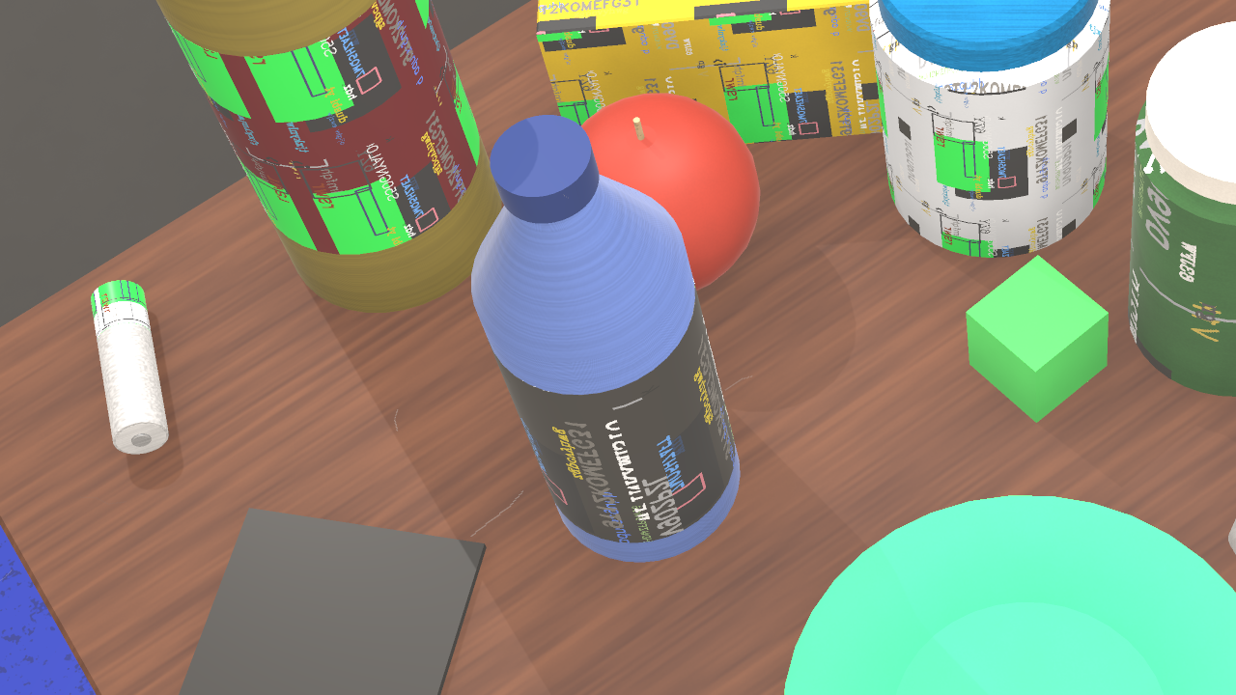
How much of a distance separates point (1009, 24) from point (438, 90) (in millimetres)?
205

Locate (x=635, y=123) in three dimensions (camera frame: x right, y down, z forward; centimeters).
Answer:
(0.6, -8.0, 77.0)

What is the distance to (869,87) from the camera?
0.827m

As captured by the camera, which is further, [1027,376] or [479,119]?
[479,119]

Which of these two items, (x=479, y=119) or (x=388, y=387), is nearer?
(x=388, y=387)

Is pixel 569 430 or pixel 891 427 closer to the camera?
pixel 569 430

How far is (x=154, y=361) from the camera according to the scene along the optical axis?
2.749 feet

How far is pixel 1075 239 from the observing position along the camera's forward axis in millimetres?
808

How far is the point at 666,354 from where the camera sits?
672 mm

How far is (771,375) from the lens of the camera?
79.9 cm

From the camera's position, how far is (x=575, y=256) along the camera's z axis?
0.639 meters

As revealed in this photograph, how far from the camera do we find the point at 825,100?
83.5cm

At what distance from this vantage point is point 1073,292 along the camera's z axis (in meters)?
0.755

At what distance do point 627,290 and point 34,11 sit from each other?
0.626 metres

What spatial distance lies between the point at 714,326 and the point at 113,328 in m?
0.233

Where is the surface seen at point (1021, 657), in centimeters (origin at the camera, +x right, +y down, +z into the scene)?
(13.4, 10.3, 71.8)

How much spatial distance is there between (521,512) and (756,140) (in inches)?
7.18
